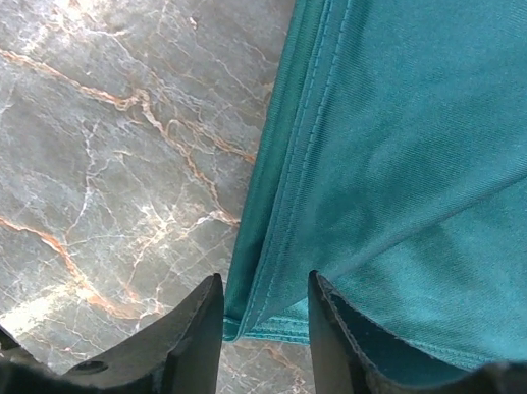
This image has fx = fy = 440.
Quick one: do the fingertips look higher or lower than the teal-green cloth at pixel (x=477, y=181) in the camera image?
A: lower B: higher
A
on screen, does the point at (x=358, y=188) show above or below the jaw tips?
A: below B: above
B
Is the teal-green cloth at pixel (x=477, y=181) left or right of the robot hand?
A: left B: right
B
